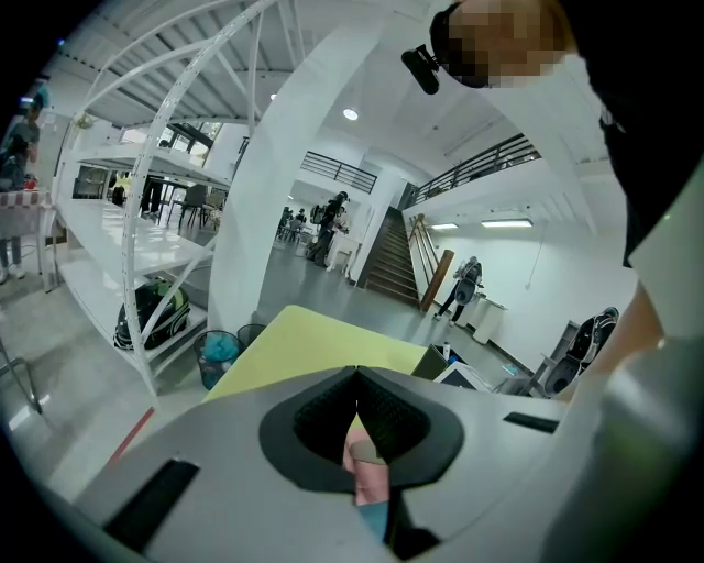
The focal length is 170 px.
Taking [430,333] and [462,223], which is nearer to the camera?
[430,333]

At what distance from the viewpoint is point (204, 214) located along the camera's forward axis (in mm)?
2549

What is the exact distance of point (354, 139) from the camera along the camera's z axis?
15.109 ft

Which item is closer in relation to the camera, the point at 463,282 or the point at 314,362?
the point at 314,362

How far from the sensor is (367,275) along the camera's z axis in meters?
2.814

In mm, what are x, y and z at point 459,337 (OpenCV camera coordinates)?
(1707, 865, 2384)

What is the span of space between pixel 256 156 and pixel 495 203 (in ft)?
12.127

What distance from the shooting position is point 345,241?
3.150 metres

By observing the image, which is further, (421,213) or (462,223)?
(421,213)

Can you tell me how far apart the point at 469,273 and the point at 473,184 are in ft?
5.662

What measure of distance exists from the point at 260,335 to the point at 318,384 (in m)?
0.342

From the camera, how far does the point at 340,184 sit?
5.173m

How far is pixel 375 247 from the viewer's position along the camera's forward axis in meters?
2.745

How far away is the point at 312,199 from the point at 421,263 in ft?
13.671

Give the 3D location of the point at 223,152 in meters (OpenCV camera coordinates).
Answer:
(-4.148, -4.206, 3.651)

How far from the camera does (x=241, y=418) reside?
0.152 ft

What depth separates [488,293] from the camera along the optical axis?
2.820 meters

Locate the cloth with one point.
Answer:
[369,475]
